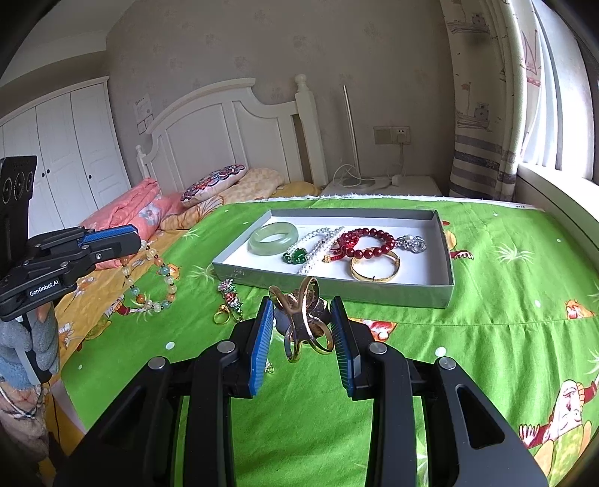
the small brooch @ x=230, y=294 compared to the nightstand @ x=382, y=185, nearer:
the small brooch
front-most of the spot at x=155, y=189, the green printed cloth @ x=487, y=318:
the green printed cloth @ x=487, y=318
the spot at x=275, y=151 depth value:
113.2 centimeters
